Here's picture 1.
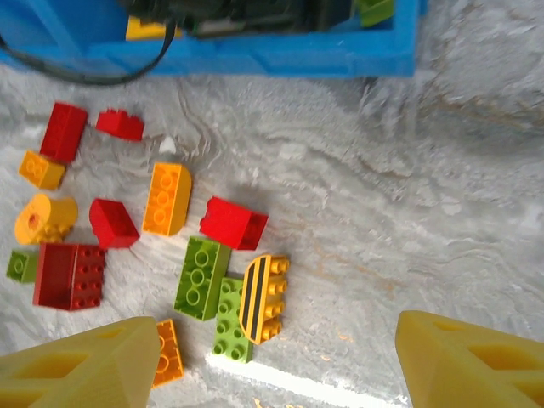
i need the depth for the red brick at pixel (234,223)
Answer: 0.252 metres
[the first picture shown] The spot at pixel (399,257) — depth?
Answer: 0.233 metres
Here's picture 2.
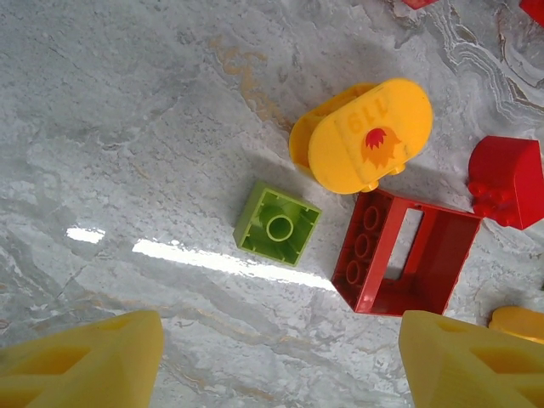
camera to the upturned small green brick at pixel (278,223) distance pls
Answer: 0.165 metres
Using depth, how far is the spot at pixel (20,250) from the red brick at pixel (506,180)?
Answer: 0.249 metres
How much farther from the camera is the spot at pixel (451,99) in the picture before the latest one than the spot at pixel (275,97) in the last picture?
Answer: 0.069 metres
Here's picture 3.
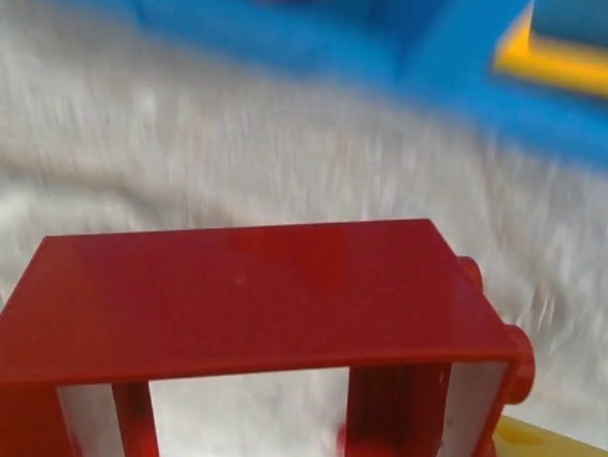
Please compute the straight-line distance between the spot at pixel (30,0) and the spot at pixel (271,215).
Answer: 0.140 metres
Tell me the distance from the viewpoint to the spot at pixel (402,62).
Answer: 0.215 metres
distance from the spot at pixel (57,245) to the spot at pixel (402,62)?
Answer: 0.167 metres
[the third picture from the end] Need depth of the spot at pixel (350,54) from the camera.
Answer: 0.215 metres
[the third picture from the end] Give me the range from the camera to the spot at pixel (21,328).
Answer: 0.380 metres
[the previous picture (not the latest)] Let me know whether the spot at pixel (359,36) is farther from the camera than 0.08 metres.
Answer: yes
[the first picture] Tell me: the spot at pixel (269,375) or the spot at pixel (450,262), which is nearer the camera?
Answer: the spot at pixel (450,262)
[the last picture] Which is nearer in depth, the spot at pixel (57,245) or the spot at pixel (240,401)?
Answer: the spot at pixel (57,245)
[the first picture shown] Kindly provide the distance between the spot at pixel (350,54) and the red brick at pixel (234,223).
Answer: 0.142 metres
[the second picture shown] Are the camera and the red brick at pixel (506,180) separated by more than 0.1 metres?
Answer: yes
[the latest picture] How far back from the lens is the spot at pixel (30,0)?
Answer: 0.235 metres
